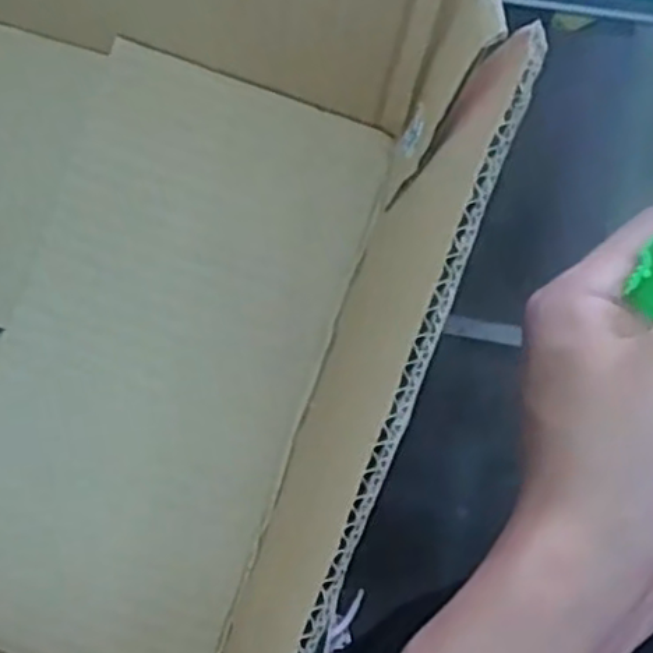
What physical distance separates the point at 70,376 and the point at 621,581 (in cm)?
16.6

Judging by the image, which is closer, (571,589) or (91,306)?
(571,589)

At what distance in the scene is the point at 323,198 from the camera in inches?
11.13

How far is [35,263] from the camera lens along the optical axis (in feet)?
0.883

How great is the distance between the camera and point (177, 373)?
0.265 meters

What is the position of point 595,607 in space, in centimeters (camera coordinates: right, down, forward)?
(6.9, 7.3, 22.9)

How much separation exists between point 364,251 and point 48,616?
0.492ft

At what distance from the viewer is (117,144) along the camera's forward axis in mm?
278

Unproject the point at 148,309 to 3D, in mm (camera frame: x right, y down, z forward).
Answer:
(-56, -6, 268)

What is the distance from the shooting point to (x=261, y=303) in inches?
10.78

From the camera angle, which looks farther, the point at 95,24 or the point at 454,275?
the point at 95,24

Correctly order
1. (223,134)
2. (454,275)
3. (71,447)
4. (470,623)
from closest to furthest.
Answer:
(454,275) → (470,623) → (71,447) → (223,134)

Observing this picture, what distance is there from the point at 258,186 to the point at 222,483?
9.4 centimetres

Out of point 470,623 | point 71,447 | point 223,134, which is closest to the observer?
point 470,623

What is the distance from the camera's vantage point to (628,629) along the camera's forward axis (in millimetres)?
240

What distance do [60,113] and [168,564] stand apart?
150 mm

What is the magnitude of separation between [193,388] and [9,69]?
5.02 inches

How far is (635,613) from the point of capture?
0.236 meters

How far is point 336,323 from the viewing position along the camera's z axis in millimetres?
278

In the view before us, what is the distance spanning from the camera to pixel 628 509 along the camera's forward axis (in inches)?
9.01

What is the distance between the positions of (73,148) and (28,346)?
67 millimetres

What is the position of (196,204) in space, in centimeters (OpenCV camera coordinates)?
(-4.1, -3.8, 27.6)
